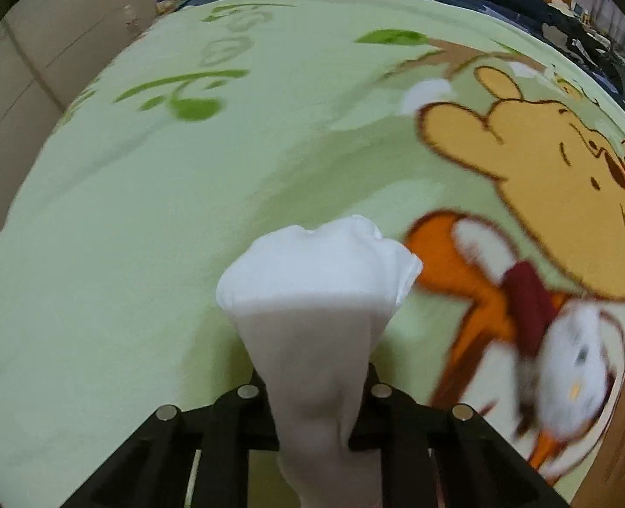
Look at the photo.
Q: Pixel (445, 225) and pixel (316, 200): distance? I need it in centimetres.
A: 7.3
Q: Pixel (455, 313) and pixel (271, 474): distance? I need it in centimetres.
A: 12.0
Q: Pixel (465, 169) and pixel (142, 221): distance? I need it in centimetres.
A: 21.1
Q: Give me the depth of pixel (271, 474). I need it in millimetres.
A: 93
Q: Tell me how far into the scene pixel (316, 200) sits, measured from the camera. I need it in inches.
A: 5.7
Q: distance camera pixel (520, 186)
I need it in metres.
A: 0.142
